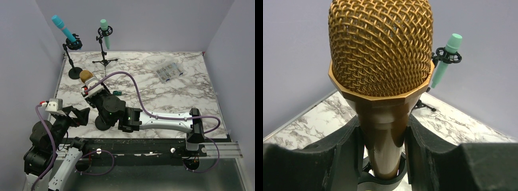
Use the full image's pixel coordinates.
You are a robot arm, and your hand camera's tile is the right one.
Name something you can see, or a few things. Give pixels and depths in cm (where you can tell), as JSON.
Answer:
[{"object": "gold microphone", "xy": [380, 52], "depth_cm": 6.4}, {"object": "clip ring", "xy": [378, 181]}]

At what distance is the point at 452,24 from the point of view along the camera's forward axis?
59.8 centimetres

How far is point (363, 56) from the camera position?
6.5 cm

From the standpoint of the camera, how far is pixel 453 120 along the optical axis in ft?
2.359

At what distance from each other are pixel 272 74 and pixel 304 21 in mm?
180

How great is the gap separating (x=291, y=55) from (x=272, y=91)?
0.122 m

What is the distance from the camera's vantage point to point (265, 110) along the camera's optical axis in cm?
47.7

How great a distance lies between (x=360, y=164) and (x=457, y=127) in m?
0.665

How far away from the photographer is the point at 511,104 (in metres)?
0.646

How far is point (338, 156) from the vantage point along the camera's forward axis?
0.222ft

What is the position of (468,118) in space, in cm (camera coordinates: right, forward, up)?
(37.1, 74.7, -10.8)

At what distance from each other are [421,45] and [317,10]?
52.5cm

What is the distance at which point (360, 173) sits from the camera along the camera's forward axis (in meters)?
0.114

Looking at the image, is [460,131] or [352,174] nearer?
[352,174]

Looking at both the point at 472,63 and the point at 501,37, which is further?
the point at 472,63

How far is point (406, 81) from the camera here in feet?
0.241

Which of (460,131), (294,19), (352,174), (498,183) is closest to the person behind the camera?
(498,183)

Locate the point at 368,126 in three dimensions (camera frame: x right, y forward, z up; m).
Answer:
(-0.014, 0.098, -0.019)
